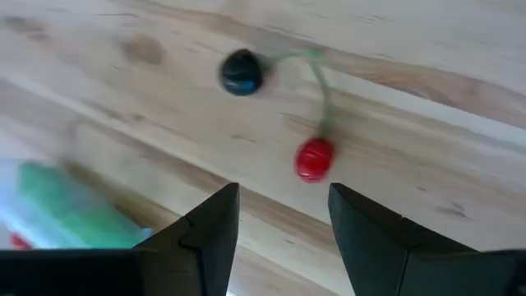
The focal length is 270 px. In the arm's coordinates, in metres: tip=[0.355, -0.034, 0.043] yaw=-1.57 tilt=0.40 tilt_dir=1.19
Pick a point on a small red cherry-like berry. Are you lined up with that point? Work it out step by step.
Small red cherry-like berry: at (315, 159)
Spot straight below the gripper: (309, 172)
Gap right in the image: about 0.003 m
Gap up in the image: about 0.008 m
Image right, in the arm's axes = (cos(yaw), sin(yaw)) = (cos(-1.57), sin(-1.57)) = (0.001, -1.000)
Image up, in the arm's axes = (-sin(yaw), cos(yaw)) = (1.000, 0.001)
Move = gap right * image right + gap up * image up = 0.003 * (0.001, -1.000) + 0.008 * (1.000, 0.001) = (0.008, -0.003) m
Target = tip + move = (0.355, -0.034) + (0.008, -0.003) = (0.363, -0.037) m
Distance to move = sqrt(0.008^2 + (-0.003)^2) = 0.009 m
Lined up (within 0.02 m)? 0.009 < 0.02, so yes
